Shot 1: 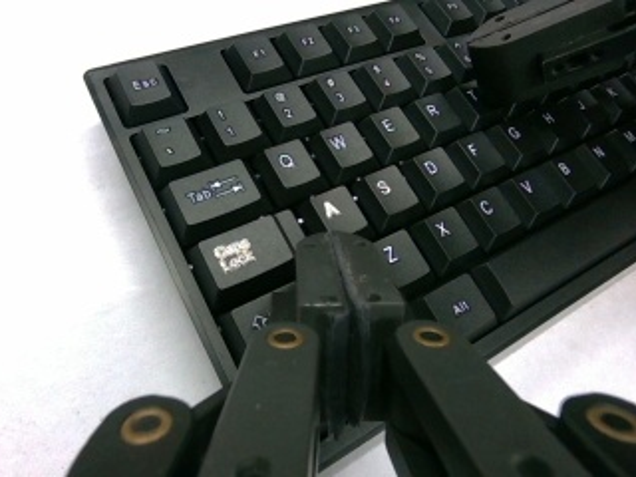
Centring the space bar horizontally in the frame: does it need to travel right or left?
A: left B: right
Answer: A
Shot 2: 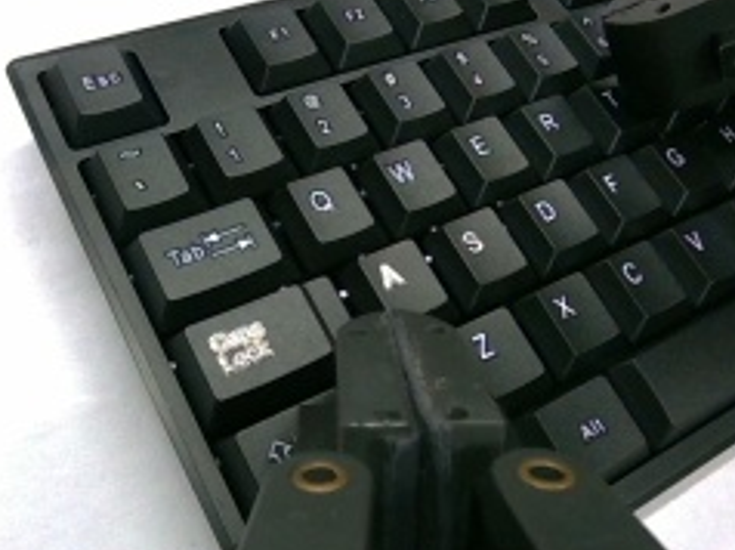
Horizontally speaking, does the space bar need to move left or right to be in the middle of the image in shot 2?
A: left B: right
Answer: A
